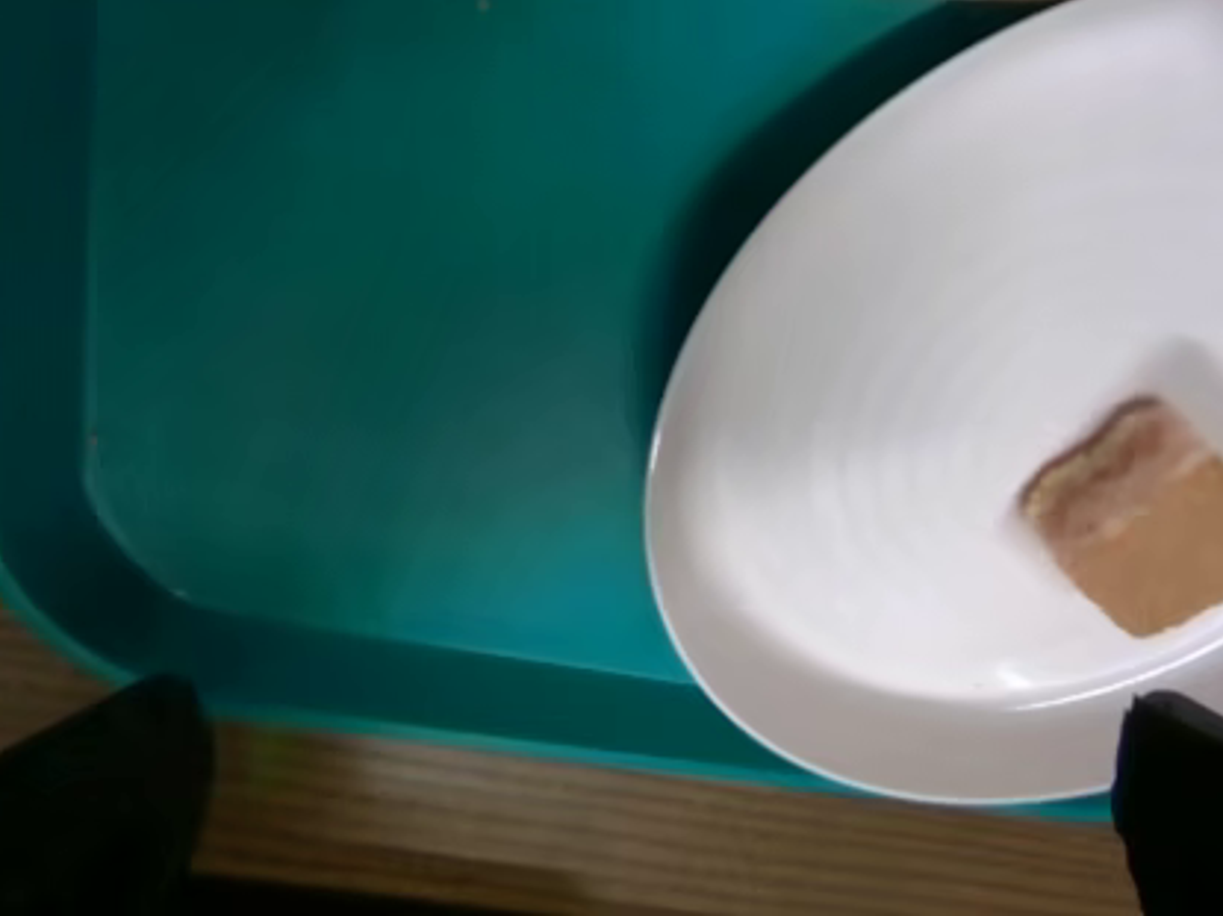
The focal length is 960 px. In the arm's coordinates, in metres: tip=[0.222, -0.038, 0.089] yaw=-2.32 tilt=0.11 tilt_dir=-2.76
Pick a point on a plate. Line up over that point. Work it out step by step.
Plate: at (1177, 204)
Spot straight below the gripper: (612, 324)
Gap right in the picture ≈ 0.102 m
Gap up in the picture ≈ 0.022 m
Picture right, in the arm's axes = (cos(yaw), sin(yaw)) = (cos(-2.32), sin(-2.32)) = (-0.681, -0.732)
Picture up, in the arm's axes = (-sin(yaw), cos(yaw)) = (0.732, -0.681)
Move = gap right × picture right + gap up × picture up = 0.102 × (-0.681, -0.732) + 0.022 × (0.732, -0.681) = (-0.053, -0.090) m
New position = tip + move = (0.222, -0.038) + (-0.053, -0.090) = (0.169, -0.128) m
Length of the move = √((-0.053)² + (-0.090)²) = 0.104 m
Lined up to begin with (within 0.02 m)? 0.104 ≥ 0.02, so no
